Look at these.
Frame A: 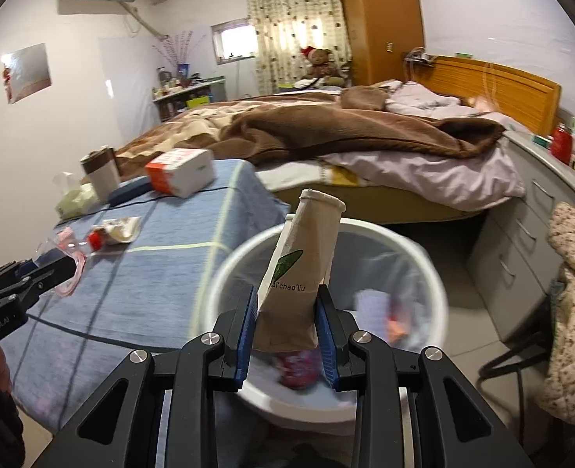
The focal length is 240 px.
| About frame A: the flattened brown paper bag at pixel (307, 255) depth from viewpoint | 10.4 centimetres |
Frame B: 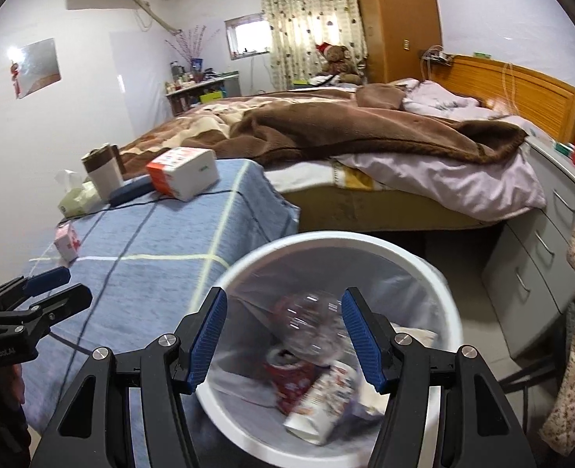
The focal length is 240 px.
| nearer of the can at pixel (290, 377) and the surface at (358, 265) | the can at pixel (290, 377) |
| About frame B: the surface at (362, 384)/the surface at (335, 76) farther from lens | the surface at (335, 76) |
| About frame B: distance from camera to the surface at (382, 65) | 149.3 centimetres |
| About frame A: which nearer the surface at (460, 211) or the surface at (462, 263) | the surface at (460, 211) |
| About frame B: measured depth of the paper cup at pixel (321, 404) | 18.7 centimetres |
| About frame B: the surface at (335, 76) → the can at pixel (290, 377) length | 248.8 centimetres |
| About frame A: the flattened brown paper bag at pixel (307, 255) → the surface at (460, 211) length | 73.7 centimetres |
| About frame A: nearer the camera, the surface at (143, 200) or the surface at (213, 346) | the surface at (213, 346) |
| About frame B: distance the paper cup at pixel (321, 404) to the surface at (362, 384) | 4.4 centimetres |
